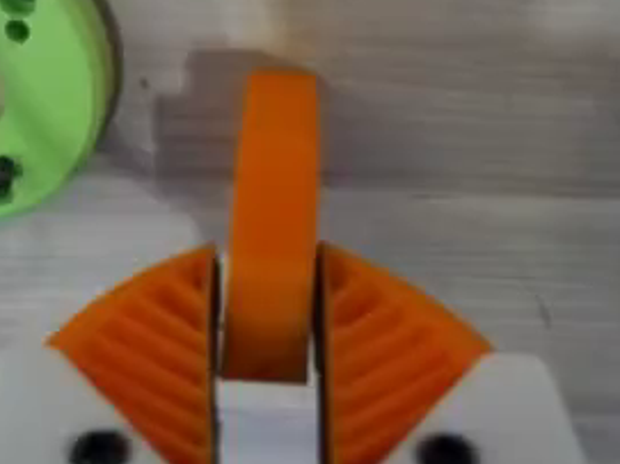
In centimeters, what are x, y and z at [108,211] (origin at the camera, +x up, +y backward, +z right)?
(0.6, -25.7, -6.3)

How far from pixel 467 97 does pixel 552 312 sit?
0.274 feet

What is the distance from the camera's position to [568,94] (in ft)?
0.791

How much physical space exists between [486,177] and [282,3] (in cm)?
8.0

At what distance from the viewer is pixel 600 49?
0.770 feet

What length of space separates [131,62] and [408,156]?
0.278 ft

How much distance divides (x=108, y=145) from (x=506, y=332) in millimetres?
144

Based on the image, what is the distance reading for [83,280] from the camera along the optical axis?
270 millimetres

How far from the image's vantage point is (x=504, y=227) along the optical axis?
26.3 cm

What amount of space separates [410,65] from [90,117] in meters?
0.089

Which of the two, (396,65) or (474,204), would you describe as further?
(474,204)

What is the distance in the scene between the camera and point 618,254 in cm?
26.9

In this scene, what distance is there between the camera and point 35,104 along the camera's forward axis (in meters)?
0.216

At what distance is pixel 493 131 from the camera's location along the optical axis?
0.247m

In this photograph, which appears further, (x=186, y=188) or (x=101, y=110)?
(x=186, y=188)

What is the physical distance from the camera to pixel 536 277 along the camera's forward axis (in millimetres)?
273

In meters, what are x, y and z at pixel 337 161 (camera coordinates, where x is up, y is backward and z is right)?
(0.021, -0.250, 0.008)

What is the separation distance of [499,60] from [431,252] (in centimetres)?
6.5

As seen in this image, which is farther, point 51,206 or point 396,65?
point 51,206

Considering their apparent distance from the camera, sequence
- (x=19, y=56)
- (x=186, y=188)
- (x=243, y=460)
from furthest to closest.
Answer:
(x=243, y=460), (x=186, y=188), (x=19, y=56)

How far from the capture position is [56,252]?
265mm

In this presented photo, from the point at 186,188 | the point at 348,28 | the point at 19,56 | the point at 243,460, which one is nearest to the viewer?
the point at 19,56

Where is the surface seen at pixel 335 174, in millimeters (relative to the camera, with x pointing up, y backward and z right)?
(17, -253, 7)
